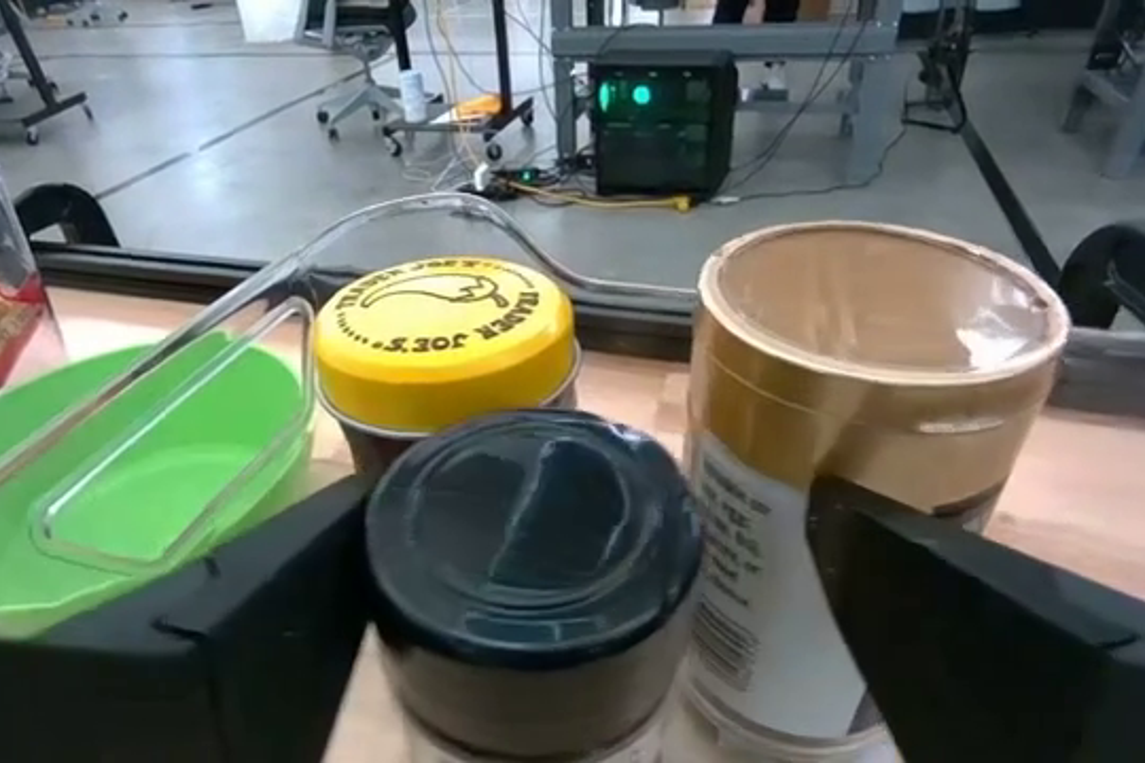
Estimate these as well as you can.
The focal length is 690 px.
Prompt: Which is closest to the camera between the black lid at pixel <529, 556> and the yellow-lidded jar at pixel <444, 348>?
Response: the black lid

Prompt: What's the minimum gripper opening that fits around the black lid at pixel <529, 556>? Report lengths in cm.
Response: About 4.2 cm, judging by the image.

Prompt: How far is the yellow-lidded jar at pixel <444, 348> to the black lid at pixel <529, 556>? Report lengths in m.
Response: It's about 0.043 m.

